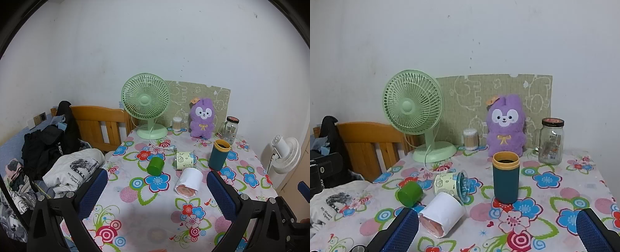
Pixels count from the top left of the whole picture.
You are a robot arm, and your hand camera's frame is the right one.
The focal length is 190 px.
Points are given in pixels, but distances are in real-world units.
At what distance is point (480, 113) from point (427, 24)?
0.453 m

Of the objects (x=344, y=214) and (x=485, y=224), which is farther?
(x=344, y=214)

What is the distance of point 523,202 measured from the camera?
0.398 m

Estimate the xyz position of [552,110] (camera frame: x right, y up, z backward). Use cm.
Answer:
(32.1, 6.6, -65.6)

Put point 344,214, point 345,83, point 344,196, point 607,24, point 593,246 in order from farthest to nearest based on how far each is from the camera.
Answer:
point 345,83 → point 344,196 → point 607,24 → point 344,214 → point 593,246

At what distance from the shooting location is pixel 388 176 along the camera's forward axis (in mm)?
593

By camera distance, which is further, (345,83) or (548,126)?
(345,83)

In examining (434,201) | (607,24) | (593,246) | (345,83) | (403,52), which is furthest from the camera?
(345,83)

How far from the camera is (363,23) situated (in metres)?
0.814

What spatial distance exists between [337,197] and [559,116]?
0.929 m

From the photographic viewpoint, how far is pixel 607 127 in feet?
1.940

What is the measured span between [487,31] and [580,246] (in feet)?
2.361

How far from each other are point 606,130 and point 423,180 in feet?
2.280

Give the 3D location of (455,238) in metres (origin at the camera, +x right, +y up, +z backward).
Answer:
(-0.025, -0.210, -0.319)

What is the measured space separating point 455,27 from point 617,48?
0.633 m

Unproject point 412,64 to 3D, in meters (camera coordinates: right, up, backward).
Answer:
(-0.236, 0.270, -0.785)

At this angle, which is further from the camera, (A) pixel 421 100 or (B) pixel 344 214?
(A) pixel 421 100

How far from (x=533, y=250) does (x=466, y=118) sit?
577 mm

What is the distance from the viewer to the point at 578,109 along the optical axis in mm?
620

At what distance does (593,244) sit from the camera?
65mm

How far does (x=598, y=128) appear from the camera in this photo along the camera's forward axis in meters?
0.607

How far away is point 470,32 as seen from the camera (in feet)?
2.230

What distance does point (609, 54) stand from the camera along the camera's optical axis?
1.739 ft
